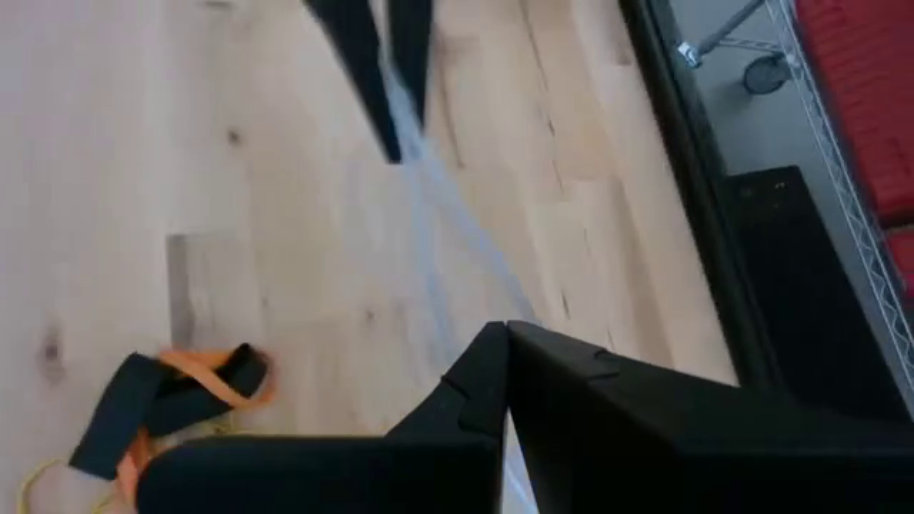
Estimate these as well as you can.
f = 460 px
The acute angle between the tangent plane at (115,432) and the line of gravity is 75 deg.
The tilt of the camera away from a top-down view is 24 deg.
